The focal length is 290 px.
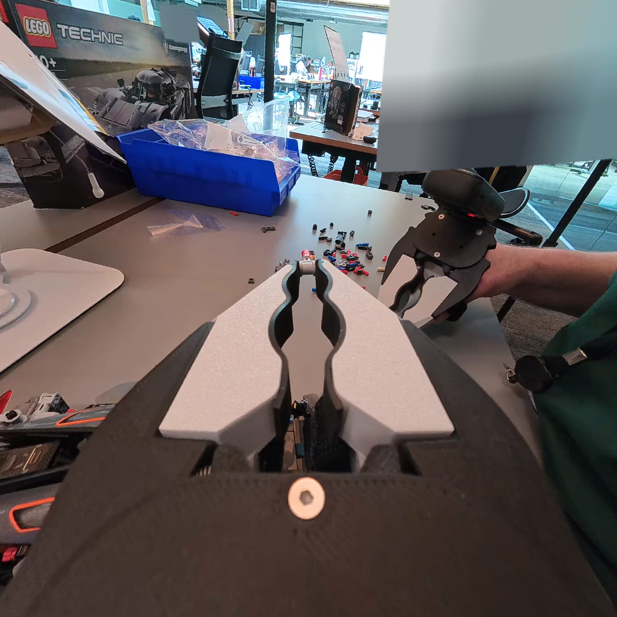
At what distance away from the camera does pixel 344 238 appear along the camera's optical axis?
0.513 meters

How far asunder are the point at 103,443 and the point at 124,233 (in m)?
0.470

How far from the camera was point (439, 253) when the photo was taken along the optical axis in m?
0.292

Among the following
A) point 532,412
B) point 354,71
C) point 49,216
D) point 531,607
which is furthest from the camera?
point 354,71

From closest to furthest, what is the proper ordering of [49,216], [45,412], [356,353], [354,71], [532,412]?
[356,353], [45,412], [532,412], [49,216], [354,71]

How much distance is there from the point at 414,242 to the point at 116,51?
0.578 meters

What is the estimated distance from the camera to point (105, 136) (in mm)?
490

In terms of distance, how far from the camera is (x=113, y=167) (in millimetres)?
524

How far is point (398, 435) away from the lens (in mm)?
64

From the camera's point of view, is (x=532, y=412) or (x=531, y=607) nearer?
(x=531, y=607)

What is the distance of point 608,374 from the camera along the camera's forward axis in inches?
8.58

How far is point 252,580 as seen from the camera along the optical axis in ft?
0.140

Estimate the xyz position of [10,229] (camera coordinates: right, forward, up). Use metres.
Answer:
(-0.427, 0.418, 0.115)

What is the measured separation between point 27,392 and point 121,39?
569mm

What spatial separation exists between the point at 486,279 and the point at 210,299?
0.313 meters

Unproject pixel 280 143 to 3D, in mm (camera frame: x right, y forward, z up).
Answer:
(-58, 597, 347)

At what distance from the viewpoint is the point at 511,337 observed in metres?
1.553

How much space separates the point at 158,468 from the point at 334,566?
3.6 cm

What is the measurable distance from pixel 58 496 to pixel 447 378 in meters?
0.085

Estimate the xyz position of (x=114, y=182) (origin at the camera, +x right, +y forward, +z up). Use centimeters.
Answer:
(-35.9, 53.4, 23.6)

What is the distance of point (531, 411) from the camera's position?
11.10 inches

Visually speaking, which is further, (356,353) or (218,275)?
(218,275)

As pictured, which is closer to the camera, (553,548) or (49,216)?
(553,548)
